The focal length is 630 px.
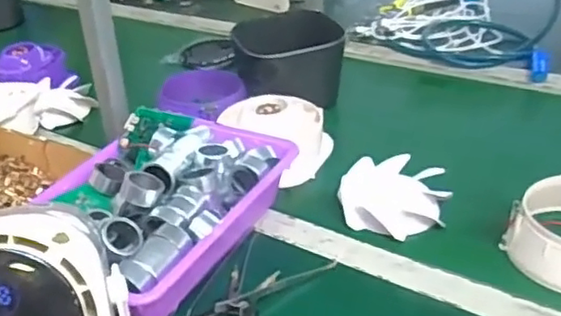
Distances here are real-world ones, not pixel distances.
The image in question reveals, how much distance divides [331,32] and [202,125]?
0.265 meters

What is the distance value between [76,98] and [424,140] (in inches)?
23.19

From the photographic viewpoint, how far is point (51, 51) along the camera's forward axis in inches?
40.61

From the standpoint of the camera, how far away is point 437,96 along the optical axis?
109.0cm

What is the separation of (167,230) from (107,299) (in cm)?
16.3

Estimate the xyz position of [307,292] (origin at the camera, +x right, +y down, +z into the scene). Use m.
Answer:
(0.022, 0.126, 0.591)

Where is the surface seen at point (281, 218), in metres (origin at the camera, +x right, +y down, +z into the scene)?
(-0.002, 0.066, 0.693)

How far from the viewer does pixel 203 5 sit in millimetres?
1321

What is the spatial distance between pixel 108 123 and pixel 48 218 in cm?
35.4

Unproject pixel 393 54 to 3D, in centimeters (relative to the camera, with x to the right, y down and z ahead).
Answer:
(16.9, -16.0, 104.1)

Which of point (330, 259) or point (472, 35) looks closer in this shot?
point (330, 259)

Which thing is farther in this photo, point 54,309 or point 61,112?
point 61,112

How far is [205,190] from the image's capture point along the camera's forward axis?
2.027 ft

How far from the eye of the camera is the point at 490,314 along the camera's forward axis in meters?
0.573

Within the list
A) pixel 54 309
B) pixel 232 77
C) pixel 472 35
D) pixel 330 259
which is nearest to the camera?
pixel 54 309

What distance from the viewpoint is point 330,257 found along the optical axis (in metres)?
0.642

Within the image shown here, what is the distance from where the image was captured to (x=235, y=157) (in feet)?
2.231

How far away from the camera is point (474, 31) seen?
3.490 feet

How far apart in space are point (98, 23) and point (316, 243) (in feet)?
1.088

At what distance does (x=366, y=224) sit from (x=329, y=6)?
76.3 cm

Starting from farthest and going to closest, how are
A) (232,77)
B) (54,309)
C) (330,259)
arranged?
1. (232,77)
2. (330,259)
3. (54,309)

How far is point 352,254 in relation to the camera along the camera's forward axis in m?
0.640

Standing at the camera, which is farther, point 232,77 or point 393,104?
point 393,104
